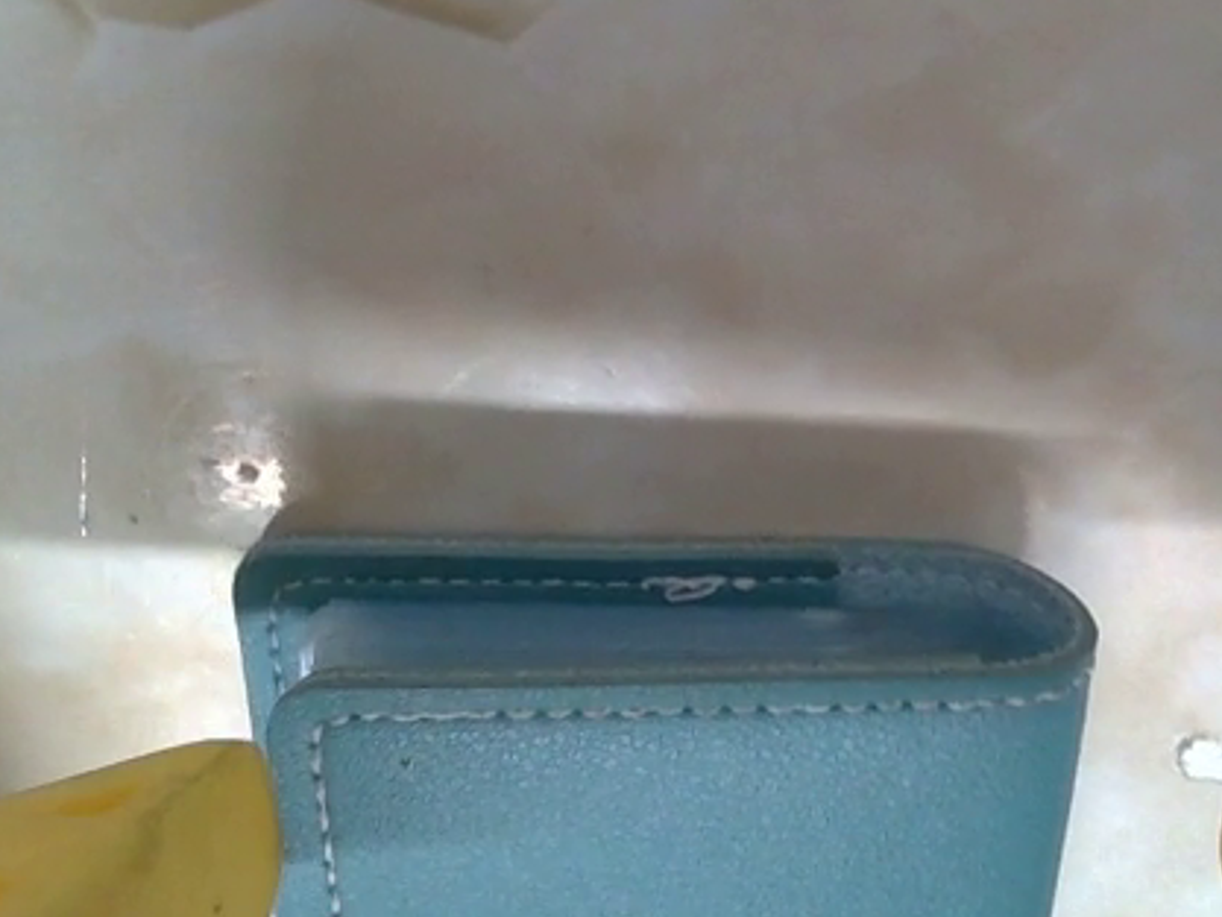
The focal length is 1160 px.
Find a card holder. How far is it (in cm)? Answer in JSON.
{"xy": [619, 795], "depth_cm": 9.7}
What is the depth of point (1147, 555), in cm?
11.6
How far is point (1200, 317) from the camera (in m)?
0.11
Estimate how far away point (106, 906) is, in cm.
7.1
